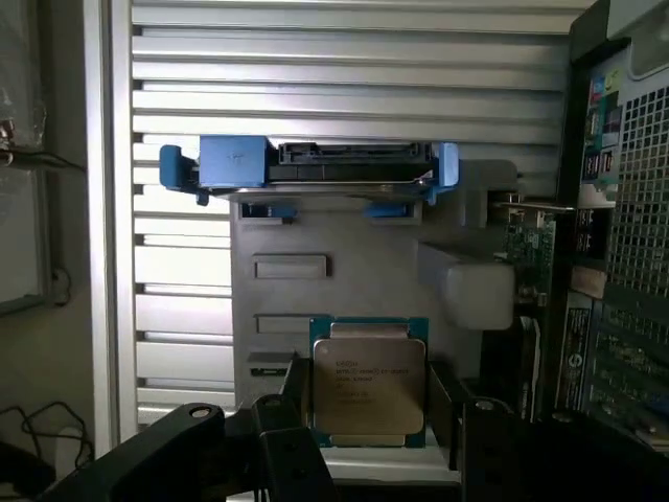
Roughly how much farther back than point x=358, y=372 is point x=136, y=26? -> Along the optical axis, point x=136, y=26 is offset behind point x=358, y=372 by 173 millimetres.
Who's closer to the camera, point x=302, y=369 or point x=385, y=90? -> Measured from the camera, the closer of point x=302, y=369 and point x=385, y=90 is point x=302, y=369.
need distance the point at x=315, y=166 to point x=273, y=237 -> A string stretched from the point at x=315, y=166 to point x=273, y=237 would measure 159 millimetres.
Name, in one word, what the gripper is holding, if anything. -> Processor
Which is farther away in this picture, the point at x=315, y=166 or the cpu at x=368, y=384? -> In terms of distance to the camera, between the point at x=315, y=166 and the cpu at x=368, y=384 the larger belongs to the point at x=315, y=166.
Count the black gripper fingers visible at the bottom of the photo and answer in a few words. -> Two gripper fingers
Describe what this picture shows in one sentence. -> A black two-fingered gripper holds a computer processor above a slatted metal surface with a grey fixture that has blue-ended hardware, and there are electronic parts on the right.
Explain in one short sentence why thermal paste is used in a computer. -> Thermal paste fills tiny gaps so heat passes better from a chip to its cooler.
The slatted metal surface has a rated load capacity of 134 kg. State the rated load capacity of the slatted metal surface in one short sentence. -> The slatted metal surface is rated for a load of 134 kg.
